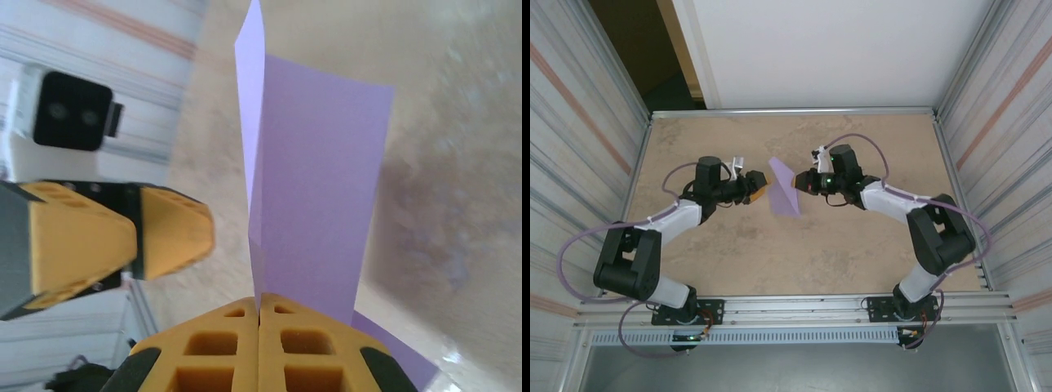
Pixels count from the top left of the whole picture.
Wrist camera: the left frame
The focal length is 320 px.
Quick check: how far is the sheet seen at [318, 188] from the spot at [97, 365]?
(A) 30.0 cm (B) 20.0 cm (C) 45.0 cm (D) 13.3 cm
C
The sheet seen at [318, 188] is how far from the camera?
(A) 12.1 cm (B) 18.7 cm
A
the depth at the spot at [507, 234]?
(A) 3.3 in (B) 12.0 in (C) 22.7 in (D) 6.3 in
D
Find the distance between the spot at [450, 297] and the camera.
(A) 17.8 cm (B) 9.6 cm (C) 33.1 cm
A
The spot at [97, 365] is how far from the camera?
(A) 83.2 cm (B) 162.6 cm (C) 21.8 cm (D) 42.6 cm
D
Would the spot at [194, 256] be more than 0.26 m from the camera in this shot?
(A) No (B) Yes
A
